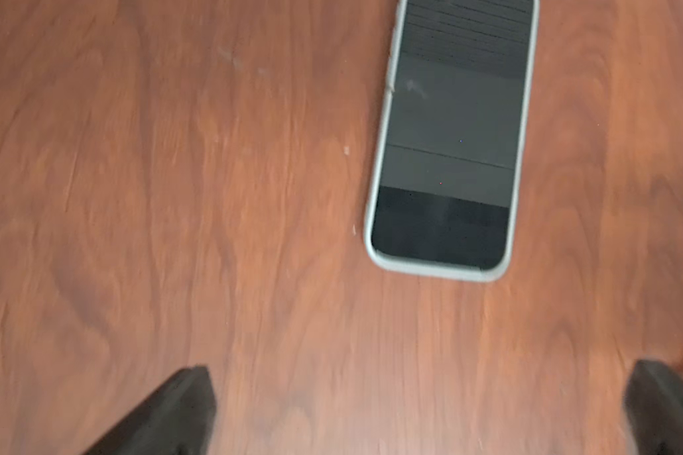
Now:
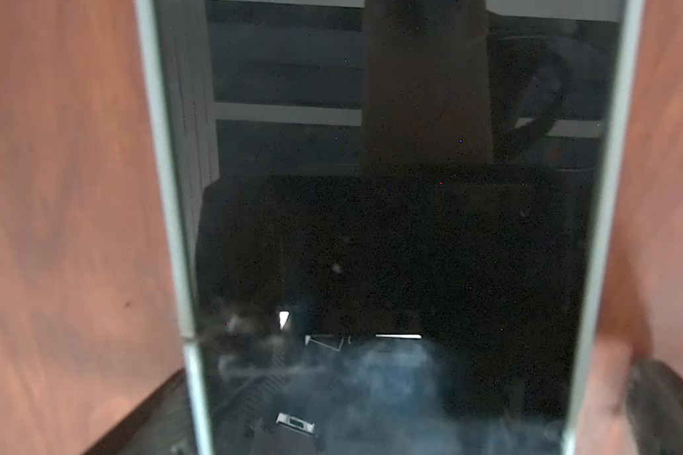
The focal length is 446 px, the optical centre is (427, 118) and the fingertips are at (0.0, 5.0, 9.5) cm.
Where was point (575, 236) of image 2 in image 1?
[520, 84]
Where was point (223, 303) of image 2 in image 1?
[407, 79]
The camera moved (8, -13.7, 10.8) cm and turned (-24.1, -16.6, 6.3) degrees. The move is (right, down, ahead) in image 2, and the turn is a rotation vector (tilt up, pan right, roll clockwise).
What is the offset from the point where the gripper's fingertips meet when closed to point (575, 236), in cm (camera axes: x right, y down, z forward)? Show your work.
In image 1: (520, 84)
Lens distortion: small
With the camera's turn undone = (520, 84) rotated by (24.1, 16.6, -6.3) degrees = (679, -165)
Parallax in y = -165 - 236 = -401 px
Pixels from centre = -165 - 118 = -283 px
Depth = (focal length * move down - pixels from centre * move ahead) / parallax = (446 * (-13.7) - (-283) * 10.8) / (-401) = (-6110.2 - (-3056.4)) / (-401) = -3053.8 / (-401) = 7.6 cm
Right of the camera = (x - centre x) * depth / focal length = (575 - 427) * 7.6 / 446 = 2.5 cm
Down from the camera = (y - centre y) * depth / focal length = (236 - 118) * 7.6 / 446 = 2.0 cm
From the fingertips = (right, down, depth) - fingertips = (2.5, 2.0, 7.6) - (0.0, 5.0, 9.5) = (2.5, -3.0, -1.9) cm
Between the fingers? no
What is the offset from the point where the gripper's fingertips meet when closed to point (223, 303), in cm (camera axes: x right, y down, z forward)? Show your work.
In image 1: (407, 79)
Lens distortion: small
With the camera's turn undone = (407, 79) rotated by (24.1, 16.6, -6.3) degrees = (530, -141)
Parallax in y = -141 - 303 = -444 px
Pixels from centre = -141 - 118 = -259 px
Depth = (focal length * move down - pixels from centre * move ahead) / parallax = (446 * (-13.7) - (-259) * 10.8) / (-444) = (-6110.2 - (-2797.2)) / (-444) = -3313 / (-444) = 7.5 cm
Right of the camera ≈ -3.4 cm
Down from the camera ≈ 2.9 cm
From the fingertips = (right, down, depth) - fingertips = (-3.4, 2.9, 7.5) - (0.0, 5.0, 9.5) = (-3.4, -2.1, -2.0) cm
Between the fingers? no
